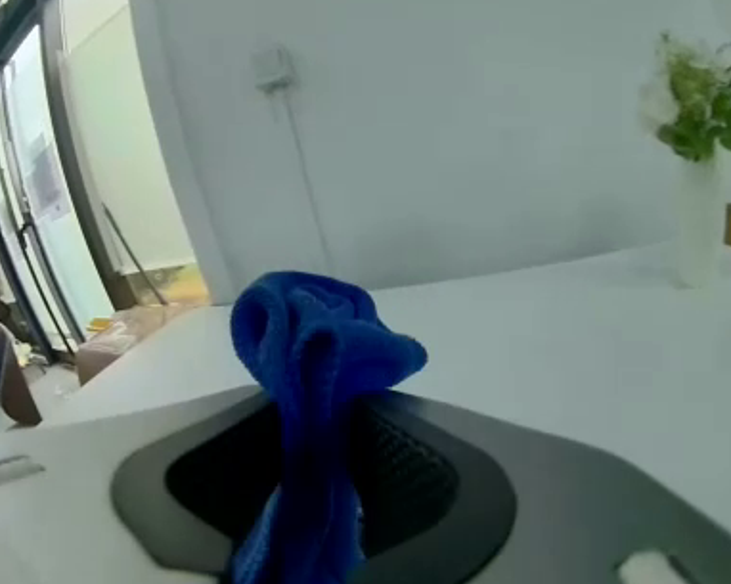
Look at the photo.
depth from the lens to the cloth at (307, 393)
Roughly 9.5 cm.
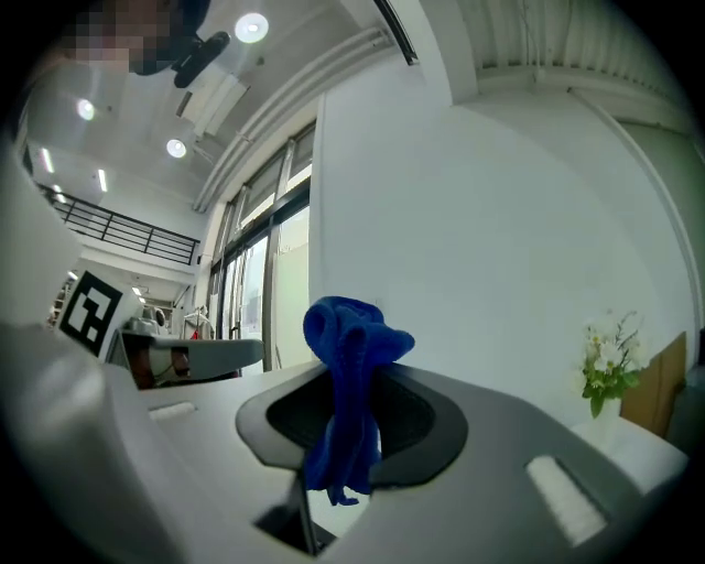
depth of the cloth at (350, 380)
Roughly 8.8 cm.
